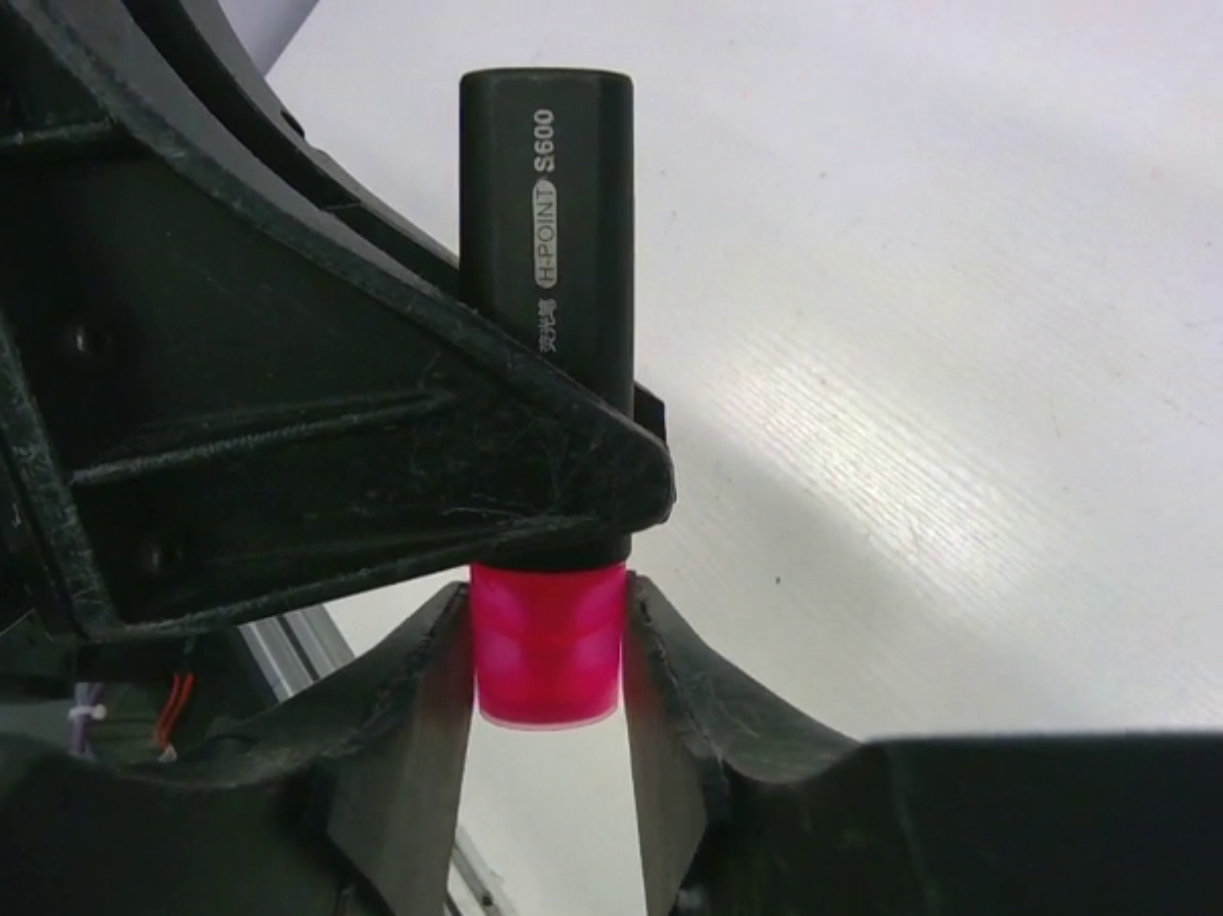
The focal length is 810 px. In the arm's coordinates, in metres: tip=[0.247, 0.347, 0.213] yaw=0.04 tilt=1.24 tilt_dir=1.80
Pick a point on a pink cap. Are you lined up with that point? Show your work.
Pink cap: pixel (547, 628)
Spot straight below the gripper: (548, 596)
Gap right in the image ~ 0.009 m
Gap up in the image ~ -0.008 m
Image right, in the arm's axes = (cos(yaw), sin(yaw)) = (cos(0.04), sin(0.04)) = (0.999, 0.040)
Image up, in the arm's axes = (-sin(yaw), cos(yaw)) = (-0.040, 0.999)
Move = gap right * image right + gap up * image up = 0.009 * (0.999, 0.040) + (-0.008) * (-0.040, 0.999) = (0.009, -0.008) m
Target = tip + move = (0.247, 0.347) + (0.009, -0.008) = (0.256, 0.339) m
Distance to move = sqrt(0.009**2 + (-0.008)**2) = 0.012 m
Lined up (within 0.02 m)? 0.012 < 0.02, so yes
